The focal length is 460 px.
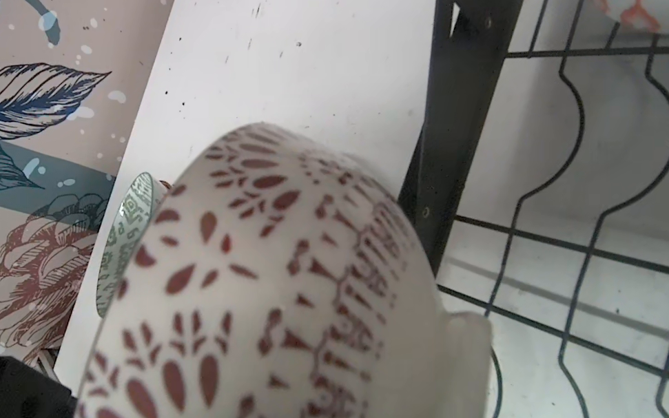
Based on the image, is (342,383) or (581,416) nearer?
(342,383)

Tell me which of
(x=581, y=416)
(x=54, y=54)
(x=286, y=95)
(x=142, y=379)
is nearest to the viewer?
(x=142, y=379)

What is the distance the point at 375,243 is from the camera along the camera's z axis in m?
0.094

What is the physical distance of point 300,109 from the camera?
16.40 inches

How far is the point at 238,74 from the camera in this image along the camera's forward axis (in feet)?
1.632

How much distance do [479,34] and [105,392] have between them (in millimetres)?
237

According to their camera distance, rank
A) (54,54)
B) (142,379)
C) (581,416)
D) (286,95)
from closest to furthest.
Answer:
(142,379) < (581,416) < (286,95) < (54,54)

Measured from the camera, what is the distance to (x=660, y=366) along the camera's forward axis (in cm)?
20.6

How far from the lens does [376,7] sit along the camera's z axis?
386 millimetres

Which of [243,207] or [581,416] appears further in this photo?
[581,416]

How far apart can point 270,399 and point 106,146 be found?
719 millimetres

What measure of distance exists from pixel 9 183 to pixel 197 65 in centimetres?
32.0

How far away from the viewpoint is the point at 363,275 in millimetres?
88

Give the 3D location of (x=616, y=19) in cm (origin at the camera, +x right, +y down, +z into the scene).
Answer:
(13.3, -8.6, 24.1)

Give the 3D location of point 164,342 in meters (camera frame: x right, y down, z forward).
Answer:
(-0.028, 0.020, 0.072)

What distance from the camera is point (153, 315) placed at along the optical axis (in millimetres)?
73

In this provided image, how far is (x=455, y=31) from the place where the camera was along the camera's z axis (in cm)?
23.8

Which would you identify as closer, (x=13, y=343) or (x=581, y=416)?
(x=581, y=416)

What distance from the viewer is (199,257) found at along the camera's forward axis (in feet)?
0.254

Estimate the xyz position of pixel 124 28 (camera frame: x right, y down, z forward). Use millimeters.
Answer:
(-327, -261, 675)

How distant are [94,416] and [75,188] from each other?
70.2 cm

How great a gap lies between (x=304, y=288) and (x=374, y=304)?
0.050 ft

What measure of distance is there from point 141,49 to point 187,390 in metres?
0.738
